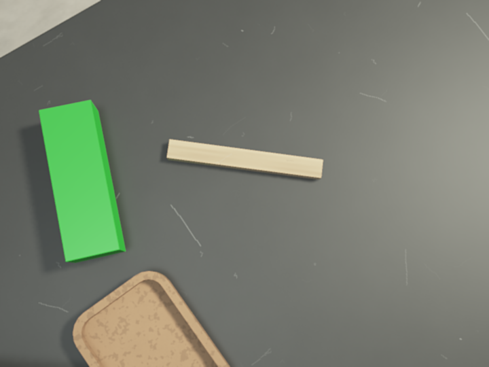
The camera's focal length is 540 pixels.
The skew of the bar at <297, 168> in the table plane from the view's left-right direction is 7°.
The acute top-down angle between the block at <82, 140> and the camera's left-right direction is 77°.
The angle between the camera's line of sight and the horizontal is 79°.
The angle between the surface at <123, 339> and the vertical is 90°.
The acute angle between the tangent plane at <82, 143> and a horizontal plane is 0°.
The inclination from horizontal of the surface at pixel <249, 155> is 0°.
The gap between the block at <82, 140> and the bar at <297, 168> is 3.8 cm.
